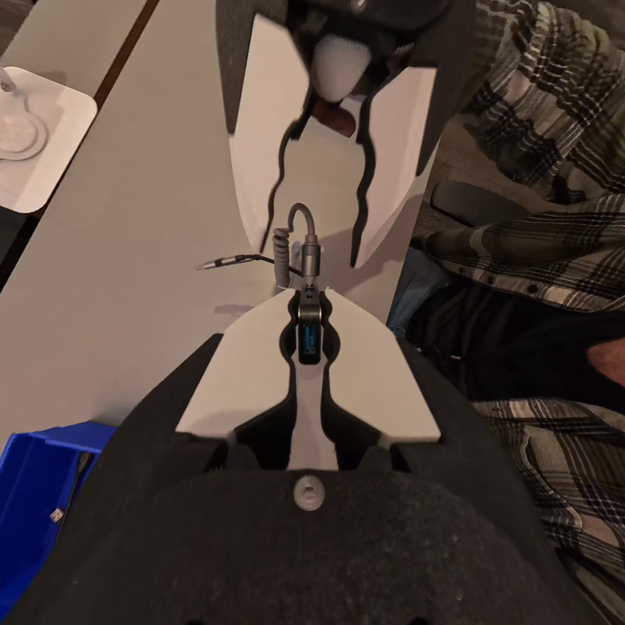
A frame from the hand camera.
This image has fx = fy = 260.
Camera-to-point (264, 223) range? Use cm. 13.4 centimetres
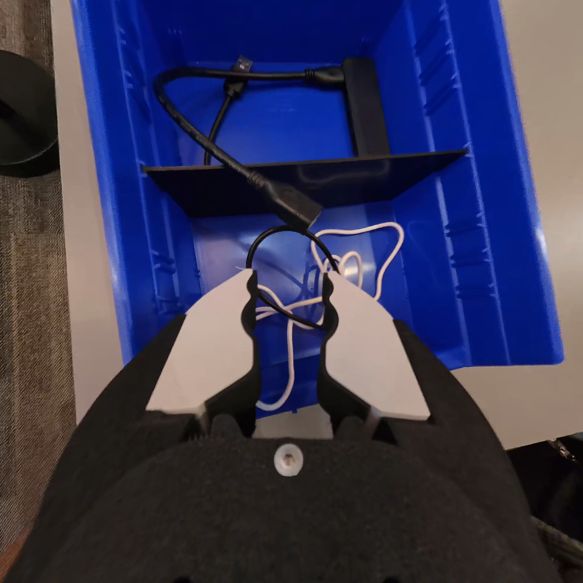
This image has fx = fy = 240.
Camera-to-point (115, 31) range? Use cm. 12.4 centimetres
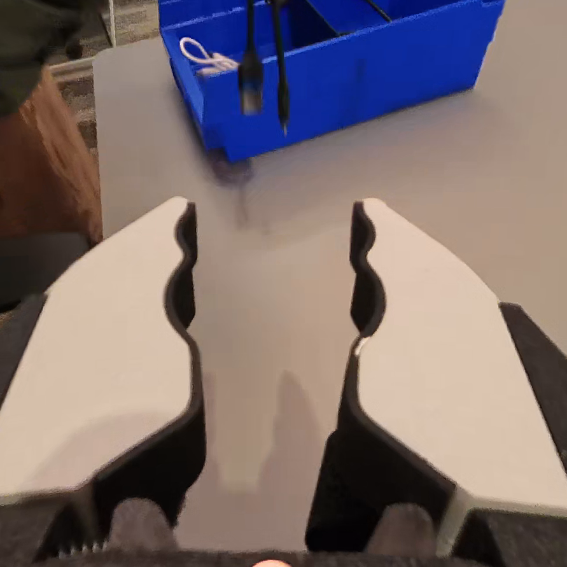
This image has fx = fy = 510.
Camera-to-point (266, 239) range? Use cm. 42.3 centimetres
